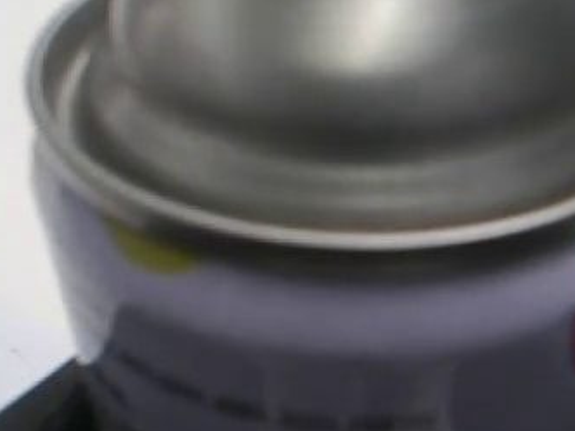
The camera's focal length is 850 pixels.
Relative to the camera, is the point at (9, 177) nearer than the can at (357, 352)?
Nope.
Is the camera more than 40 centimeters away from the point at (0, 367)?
Nope.
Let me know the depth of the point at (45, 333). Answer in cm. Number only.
22.9
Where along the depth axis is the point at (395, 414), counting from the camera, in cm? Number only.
7.6
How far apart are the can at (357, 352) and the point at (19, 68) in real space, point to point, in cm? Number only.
27.8
